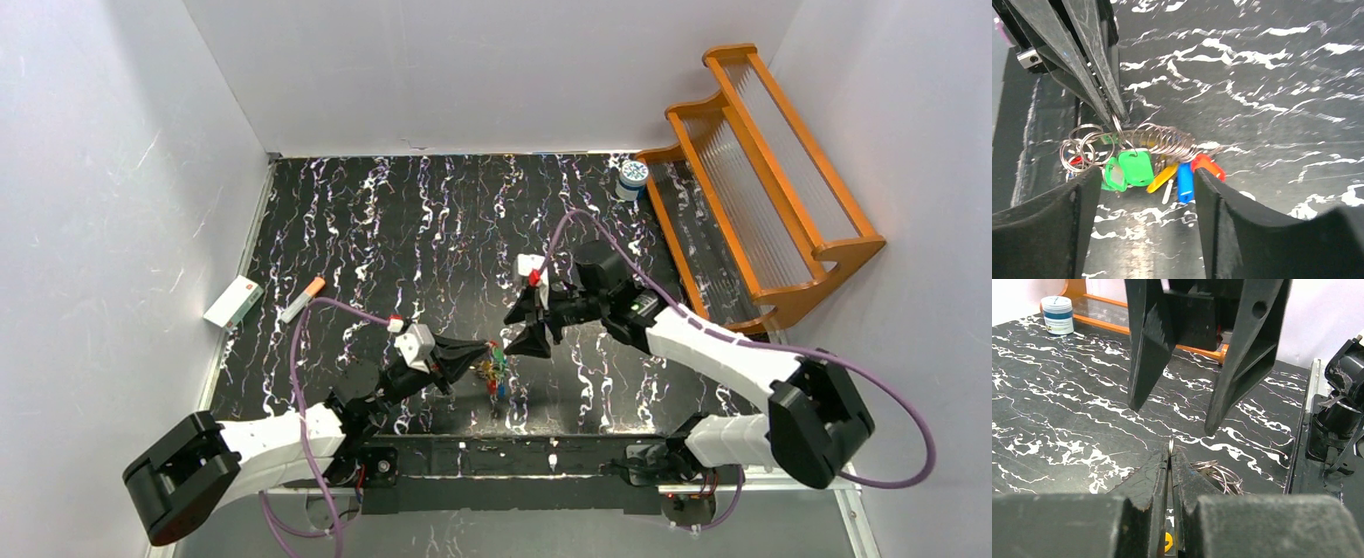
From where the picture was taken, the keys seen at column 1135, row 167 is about 16.8 centimetres away.
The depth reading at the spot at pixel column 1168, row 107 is 32.9 centimetres.
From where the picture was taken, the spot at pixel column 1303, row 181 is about 28.6 centimetres away.
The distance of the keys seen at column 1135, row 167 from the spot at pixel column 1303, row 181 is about 20.5 centimetres.
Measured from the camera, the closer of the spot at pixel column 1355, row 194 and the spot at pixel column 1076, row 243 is the spot at pixel column 1076, row 243.
